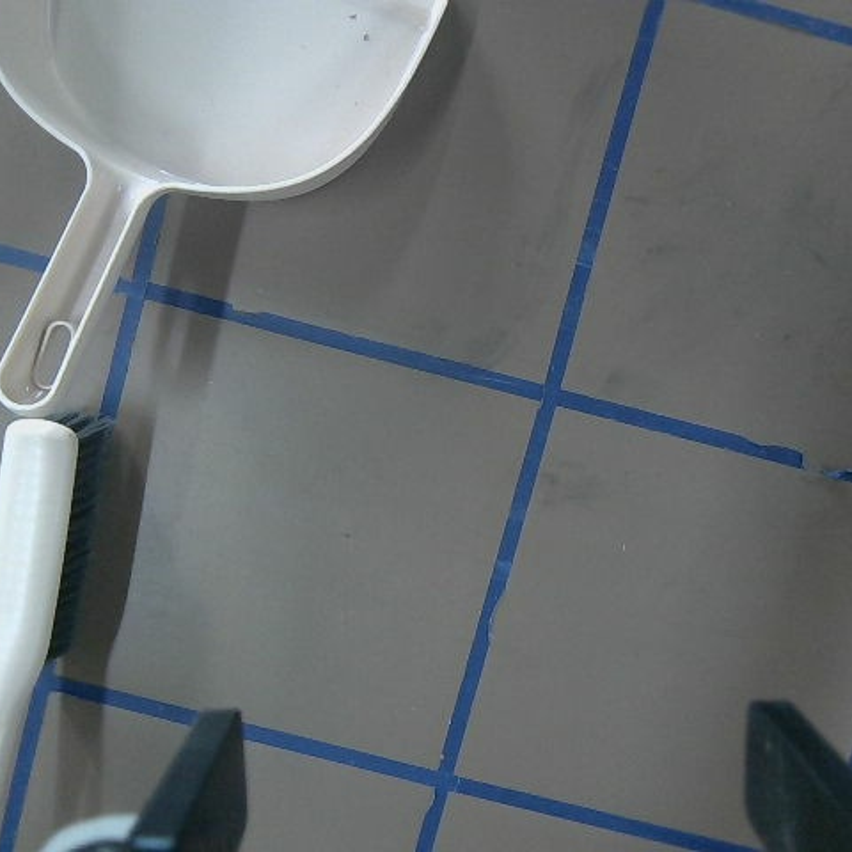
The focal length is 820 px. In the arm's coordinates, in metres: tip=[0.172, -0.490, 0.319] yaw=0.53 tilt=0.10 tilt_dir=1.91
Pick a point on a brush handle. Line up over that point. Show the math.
Brush handle: pixel (41, 448)
Going straight down, the gripper lands at: (445, 524)
Offset right in the picture ≈ -0.208 m
Offset up in the picture ≈ 0.051 m
Picture right, in the arm's axes = (cos(yaw), sin(yaw)) = (cos(0.53), sin(0.53)) = (0.863, 0.506)
Picture up, in the arm's axes = (-sin(yaw), cos(yaw)) = (-0.506, 0.863)
Move = offset right × picture right + offset up × picture up = -0.208 × (0.863, 0.506) + 0.051 × (-0.506, 0.863) = (-0.205, -0.061) m
Goal = tip + move = (0.172, -0.490) + (-0.205, -0.061) = (-0.033, -0.551) m
Distance to move = √((-0.205)² + (-0.061)²) = 0.214 m
Lined up already (within 0.02 m)? 0.214 ≥ 0.02, so no
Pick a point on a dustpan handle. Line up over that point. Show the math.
Dustpan handle: pixel (100, 235)
Going straight down, the gripper lands at: (445, 524)
Offset right in the picture ≈ -0.168 m
Offset up in the picture ≈ 0.156 m
Picture right, in the arm's axes = (cos(yaw), sin(yaw)) = (cos(0.53), sin(0.53)) = (0.863, 0.506)
Picture up, in the arm's axes = (-sin(yaw), cos(yaw)) = (-0.506, 0.863)
Move = offset right × picture right + offset up × picture up = -0.168 × (0.863, 0.506) + 0.156 × (-0.506, 0.863) = (-0.224, 0.050) m
Goal = tip + move = (0.172, -0.490) + (-0.224, 0.050) = (-0.052, -0.440) m
Distance to move = √((-0.224)² + 0.050²) = 0.230 m
Lined up already (within 0.02 m)? 0.230 ≥ 0.02, so no
